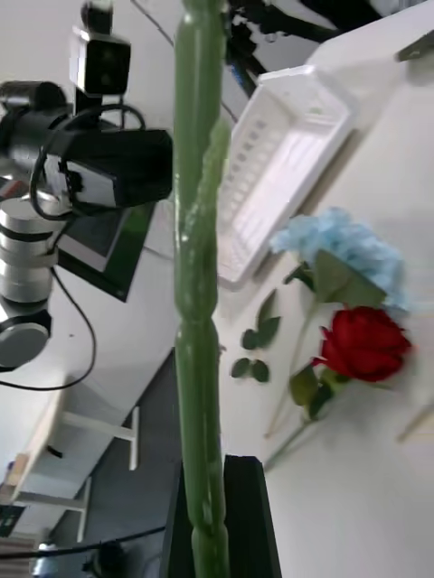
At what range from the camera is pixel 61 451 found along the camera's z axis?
10.625 feet

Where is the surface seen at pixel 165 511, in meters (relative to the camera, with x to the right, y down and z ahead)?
(-0.275, 1.313, 2.085)

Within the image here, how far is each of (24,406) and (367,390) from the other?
3.286 meters

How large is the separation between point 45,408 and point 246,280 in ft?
9.944

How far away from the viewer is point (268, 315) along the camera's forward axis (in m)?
0.570

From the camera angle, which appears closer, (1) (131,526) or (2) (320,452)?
(2) (320,452)

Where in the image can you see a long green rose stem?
(200,298)

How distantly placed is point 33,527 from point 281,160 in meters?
4.378

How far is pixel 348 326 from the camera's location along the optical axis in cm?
32.5

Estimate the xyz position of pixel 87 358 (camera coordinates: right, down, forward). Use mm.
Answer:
(-1024, 556, 2902)

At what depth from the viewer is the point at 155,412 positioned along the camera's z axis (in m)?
2.839

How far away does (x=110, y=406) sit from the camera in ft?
10.492

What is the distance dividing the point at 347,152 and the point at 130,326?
8.203ft

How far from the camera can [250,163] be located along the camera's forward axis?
0.783 m

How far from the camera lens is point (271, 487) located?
1.371 ft

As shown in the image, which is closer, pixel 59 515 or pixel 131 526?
pixel 131 526

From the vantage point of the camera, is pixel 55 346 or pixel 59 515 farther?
pixel 59 515

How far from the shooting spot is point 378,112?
1.746ft
